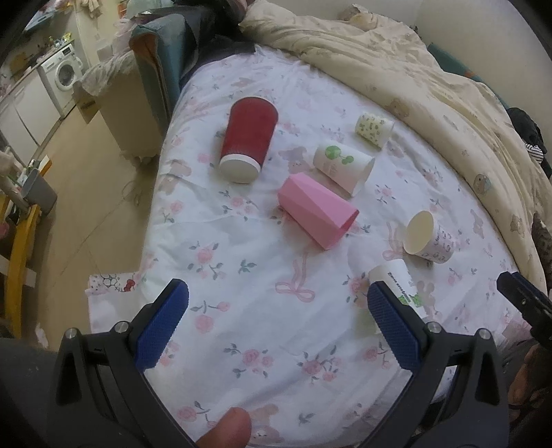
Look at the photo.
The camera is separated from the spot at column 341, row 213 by 0.233 meters.
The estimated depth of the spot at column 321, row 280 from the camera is 0.256 meters.
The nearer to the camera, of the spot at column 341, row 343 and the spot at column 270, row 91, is the spot at column 341, row 343.
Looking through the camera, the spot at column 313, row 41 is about 0.512 meters away.
